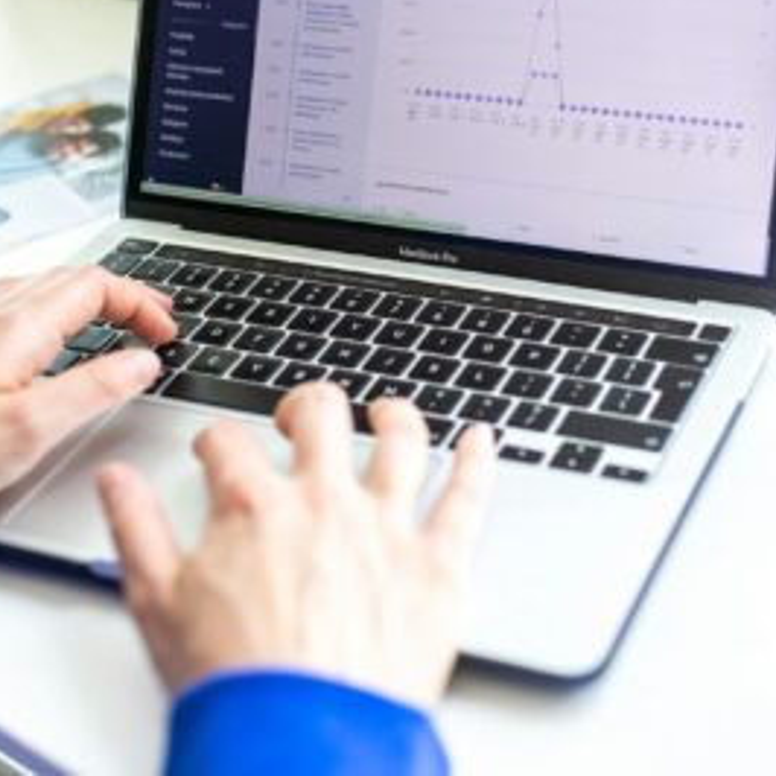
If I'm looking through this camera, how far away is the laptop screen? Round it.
42 inches

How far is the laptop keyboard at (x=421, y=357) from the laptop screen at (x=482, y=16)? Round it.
6 inches

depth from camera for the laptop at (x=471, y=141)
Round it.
42 inches

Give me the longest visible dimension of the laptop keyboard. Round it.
10 inches

